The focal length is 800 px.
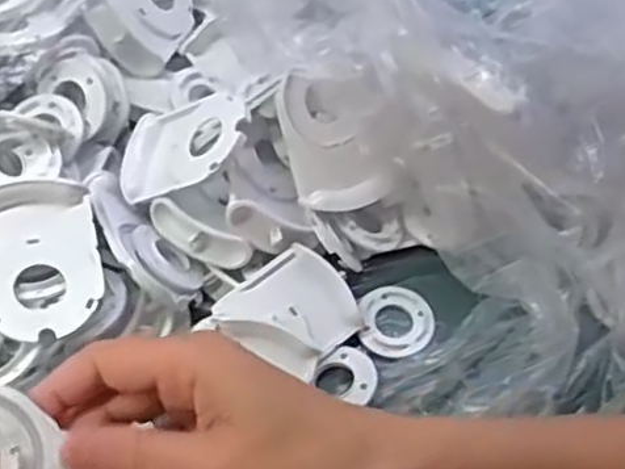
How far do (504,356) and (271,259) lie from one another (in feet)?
0.449

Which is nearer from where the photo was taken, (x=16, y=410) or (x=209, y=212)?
(x=16, y=410)

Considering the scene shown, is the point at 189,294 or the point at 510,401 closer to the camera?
the point at 510,401

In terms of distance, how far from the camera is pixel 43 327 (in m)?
0.375

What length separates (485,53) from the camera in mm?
406

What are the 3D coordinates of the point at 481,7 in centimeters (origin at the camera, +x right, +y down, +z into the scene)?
(8.9, -11.8, 43.2)

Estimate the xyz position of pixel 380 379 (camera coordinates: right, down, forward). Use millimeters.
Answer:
(36, 76, 416)

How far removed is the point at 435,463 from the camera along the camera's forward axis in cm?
29.6

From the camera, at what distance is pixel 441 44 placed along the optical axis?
1.340ft

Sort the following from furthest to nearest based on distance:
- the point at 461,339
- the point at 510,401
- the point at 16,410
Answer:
the point at 461,339, the point at 510,401, the point at 16,410

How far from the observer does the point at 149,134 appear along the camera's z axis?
461 millimetres

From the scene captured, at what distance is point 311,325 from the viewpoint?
0.431 metres

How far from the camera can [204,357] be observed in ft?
0.961

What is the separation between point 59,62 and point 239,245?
0.142 m

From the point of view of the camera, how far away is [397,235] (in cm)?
45.9

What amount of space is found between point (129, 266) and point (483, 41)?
20.9cm

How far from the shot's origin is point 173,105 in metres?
0.482

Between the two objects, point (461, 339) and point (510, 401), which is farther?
point (461, 339)

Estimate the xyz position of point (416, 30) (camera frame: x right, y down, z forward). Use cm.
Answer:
(5.3, -10.1, 41.3)

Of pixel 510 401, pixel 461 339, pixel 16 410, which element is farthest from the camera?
pixel 461 339

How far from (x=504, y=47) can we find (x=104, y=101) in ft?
0.710

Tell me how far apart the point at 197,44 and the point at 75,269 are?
0.615ft

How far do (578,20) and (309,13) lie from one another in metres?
0.145
